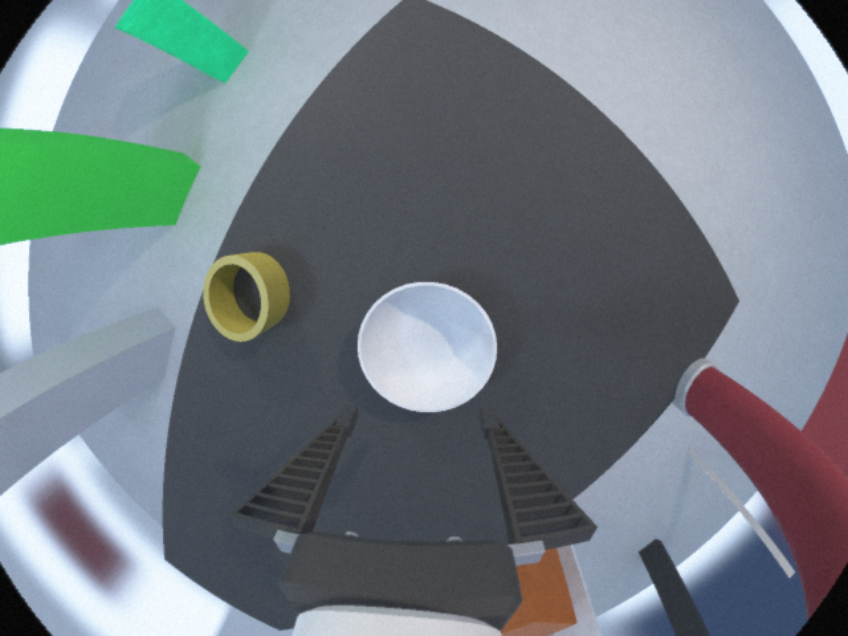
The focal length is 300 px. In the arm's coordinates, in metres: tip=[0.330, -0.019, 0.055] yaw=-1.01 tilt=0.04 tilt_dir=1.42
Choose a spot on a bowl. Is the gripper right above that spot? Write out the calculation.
Bowl: at (427, 346)
Going straight down, the gripper lands at: (428, 340)
Error right in the image ≈ -0.001 m
Error up in the image ≈ -0.006 m
Image right, in the arm's axes = (cos(yaw), sin(yaw)) = (cos(-1.01), sin(-1.01)) = (0.532, -0.847)
Image up, in the arm's axes = (-sin(yaw), cos(yaw)) = (0.847, 0.532)
Move = error right × image right + error up × image up = -0.001 × (0.532, -0.847) + (-0.006) × (0.847, 0.532) = (-0.006, -0.002) m
New position = tip + move = (0.330, -0.019) + (-0.006, -0.002) = (0.324, -0.021) m
Length of the move = √((-0.006)² + (-0.002)²) = 0.006 m
Lined up (within 0.02 m)? 0.006 < 0.02, so yes
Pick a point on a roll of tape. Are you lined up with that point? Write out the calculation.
Roll of tape: at (225, 300)
Going straight down, the gripper lands at: (428, 340)
Error right in the image ≈ -0.241 m
Error up in the image ≈ 0.050 m
Image right, in the arm's axes = (cos(yaw), sin(yaw)) = (cos(-1.01), sin(-1.01)) = (0.532, -0.847)
Image up, in the arm's axes = (-sin(yaw), cos(yaw)) = (0.847, 0.532)
Move = error right × image right + error up × image up = -0.241 × (0.532, -0.847) + 0.050 × (0.847, 0.532) = (-0.086, 0.231) m
New position = tip + move = (0.330, -0.019) + (-0.086, 0.231) = (0.244, 0.212) m
Length of the move = √((-0.086)² + 0.231²) = 0.246 m
Lined up (within 0.02 m)? 0.246 ≥ 0.02, so no
